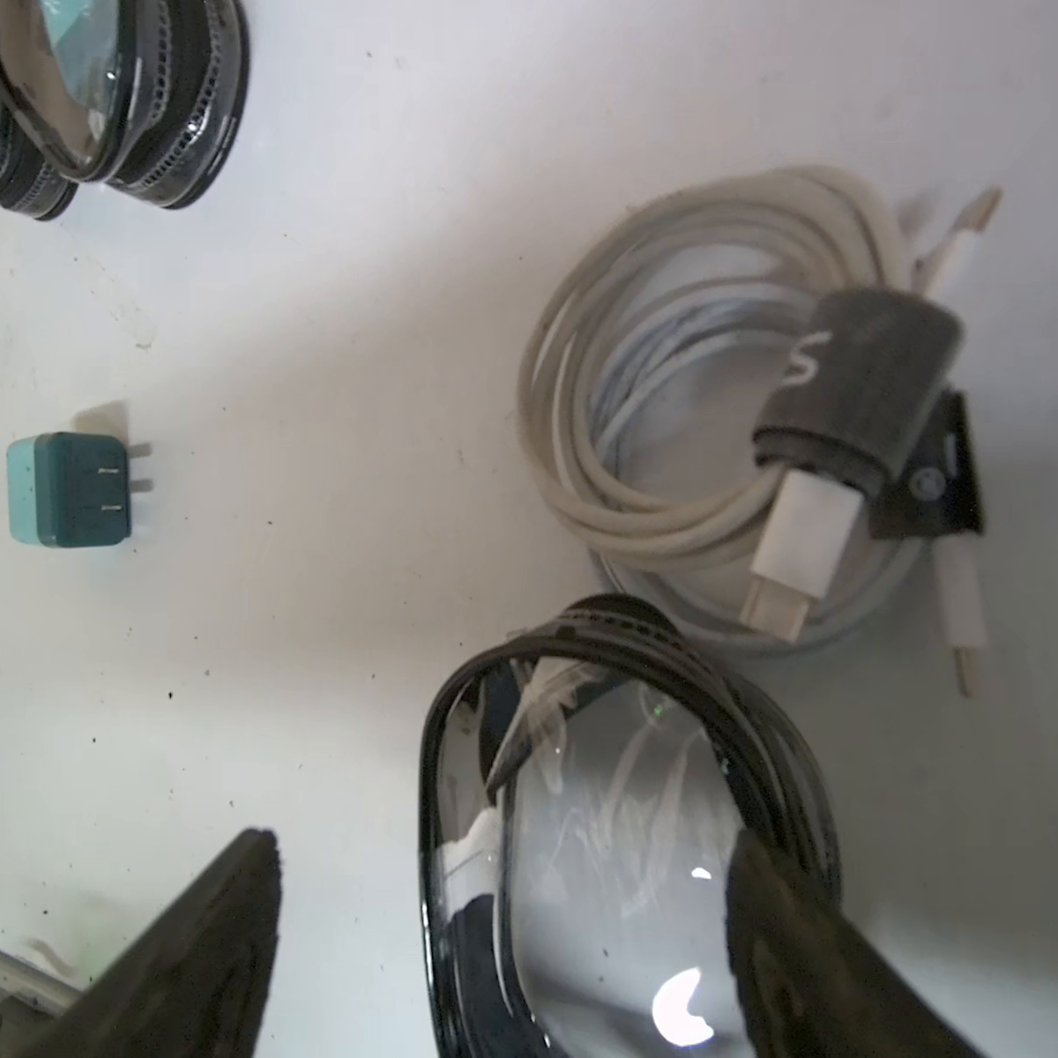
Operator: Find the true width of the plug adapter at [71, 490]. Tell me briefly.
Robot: I'd put it at 4.6 centimeters.
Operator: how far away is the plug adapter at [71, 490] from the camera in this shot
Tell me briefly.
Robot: Its depth is about 22.1 centimeters.
